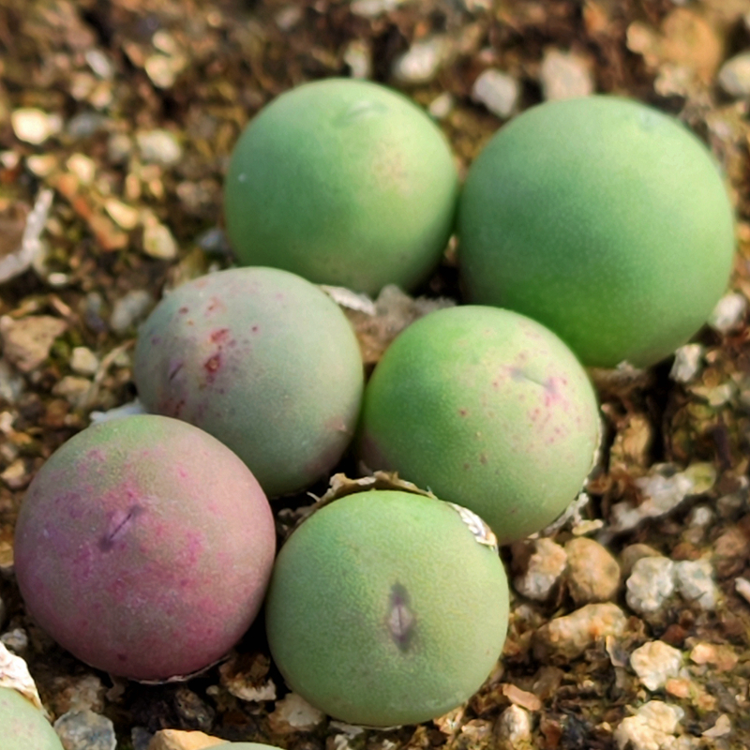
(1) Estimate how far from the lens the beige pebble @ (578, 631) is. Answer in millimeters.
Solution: 97
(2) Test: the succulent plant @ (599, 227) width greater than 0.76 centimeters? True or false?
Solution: true
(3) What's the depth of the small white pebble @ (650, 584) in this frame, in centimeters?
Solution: 9.9
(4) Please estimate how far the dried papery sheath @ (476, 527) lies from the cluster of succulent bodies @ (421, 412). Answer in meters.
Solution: 0.008
